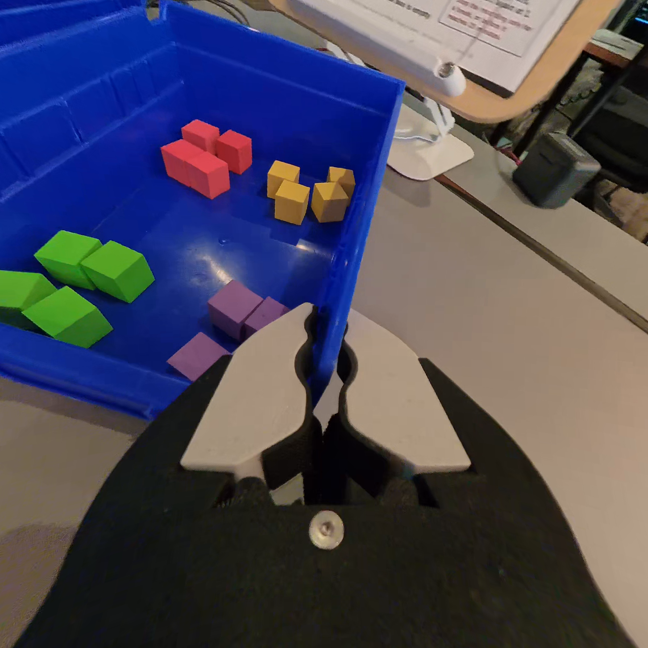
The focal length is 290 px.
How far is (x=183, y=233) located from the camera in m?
0.25

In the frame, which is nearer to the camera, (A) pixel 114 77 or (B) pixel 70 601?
(B) pixel 70 601

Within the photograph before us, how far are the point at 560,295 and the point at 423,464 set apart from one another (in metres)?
0.33

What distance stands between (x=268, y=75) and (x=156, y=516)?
0.33 meters

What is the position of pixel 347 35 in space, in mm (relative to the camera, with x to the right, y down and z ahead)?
(23, -280, 288)

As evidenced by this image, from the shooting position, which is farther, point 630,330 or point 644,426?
point 630,330

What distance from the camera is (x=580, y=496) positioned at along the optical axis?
0.19m

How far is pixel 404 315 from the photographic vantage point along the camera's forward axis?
0.803 feet

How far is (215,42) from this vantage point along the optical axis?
25.3 cm

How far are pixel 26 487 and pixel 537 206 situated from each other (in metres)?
0.55

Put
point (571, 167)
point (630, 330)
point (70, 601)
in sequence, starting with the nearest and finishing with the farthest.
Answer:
point (70, 601) → point (630, 330) → point (571, 167)

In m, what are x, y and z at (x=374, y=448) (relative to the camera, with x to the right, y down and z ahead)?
(0.012, 0.029, 0.067)

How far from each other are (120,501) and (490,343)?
26.2 centimetres

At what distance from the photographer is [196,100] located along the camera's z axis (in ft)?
0.94

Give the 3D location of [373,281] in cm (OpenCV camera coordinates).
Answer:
(4.5, -3.8, 26.0)

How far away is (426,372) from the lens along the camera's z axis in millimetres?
89

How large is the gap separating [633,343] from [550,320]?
87mm

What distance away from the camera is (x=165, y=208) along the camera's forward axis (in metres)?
0.26

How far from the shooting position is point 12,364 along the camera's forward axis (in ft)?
0.41

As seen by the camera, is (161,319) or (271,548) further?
(161,319)

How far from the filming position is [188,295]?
0.712 feet

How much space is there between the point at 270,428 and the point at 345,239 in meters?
0.15

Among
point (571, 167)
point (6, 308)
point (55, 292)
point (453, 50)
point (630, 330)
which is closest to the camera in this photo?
point (6, 308)
